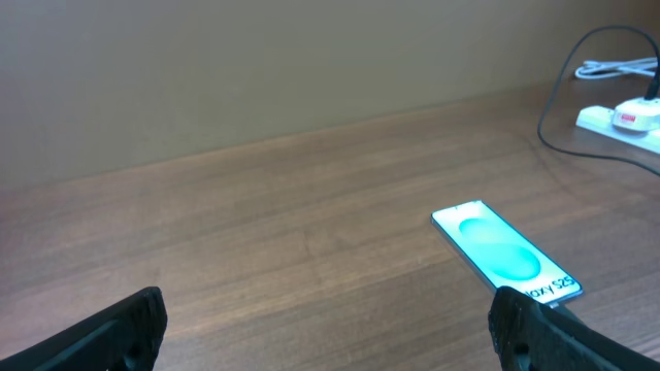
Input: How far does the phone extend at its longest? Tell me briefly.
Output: Along its longest axis, the phone measures 142 millimetres.
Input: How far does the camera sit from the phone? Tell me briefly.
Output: The phone has a depth from the camera of 320 millimetres.
